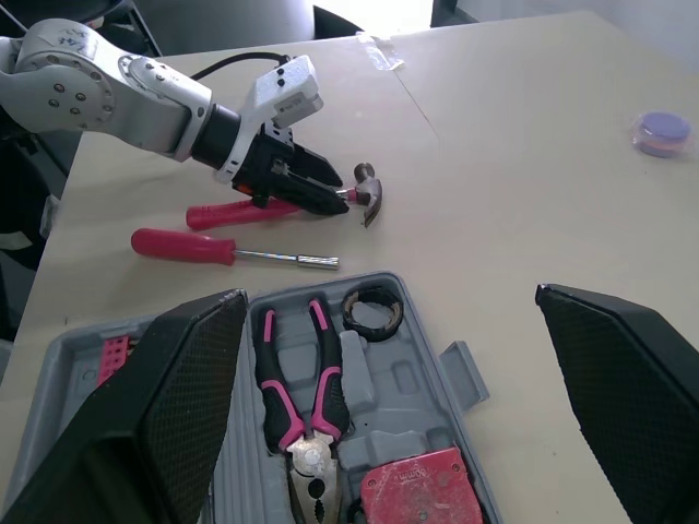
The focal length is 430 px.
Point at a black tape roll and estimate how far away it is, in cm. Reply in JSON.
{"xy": [379, 295], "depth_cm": 31.3}
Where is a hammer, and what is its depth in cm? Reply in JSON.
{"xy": [367, 193], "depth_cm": 41.1}
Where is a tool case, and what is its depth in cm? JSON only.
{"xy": [409, 397], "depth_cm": 26.9}
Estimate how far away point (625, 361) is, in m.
0.069
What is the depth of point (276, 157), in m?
0.359
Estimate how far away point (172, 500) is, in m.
0.062
